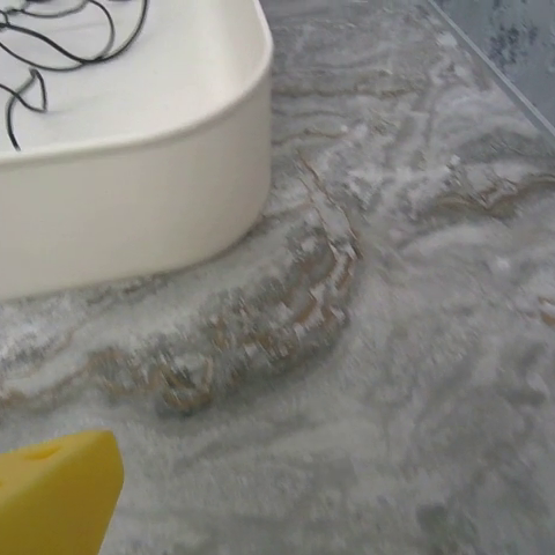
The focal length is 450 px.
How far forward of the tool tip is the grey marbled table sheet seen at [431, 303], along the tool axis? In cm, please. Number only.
10
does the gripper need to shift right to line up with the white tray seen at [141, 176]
No
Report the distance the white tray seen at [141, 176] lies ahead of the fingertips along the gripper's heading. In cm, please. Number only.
7
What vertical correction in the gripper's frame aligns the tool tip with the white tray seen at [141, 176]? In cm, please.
up by 4
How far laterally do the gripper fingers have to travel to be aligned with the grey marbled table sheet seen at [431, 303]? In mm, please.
right by 39
